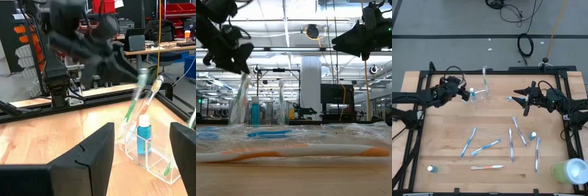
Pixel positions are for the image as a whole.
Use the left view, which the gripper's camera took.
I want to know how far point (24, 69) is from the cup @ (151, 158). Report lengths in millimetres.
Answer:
2559
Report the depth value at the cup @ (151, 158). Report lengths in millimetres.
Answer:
388
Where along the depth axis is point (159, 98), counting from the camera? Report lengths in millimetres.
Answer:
656
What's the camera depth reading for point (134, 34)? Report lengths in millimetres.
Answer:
2114
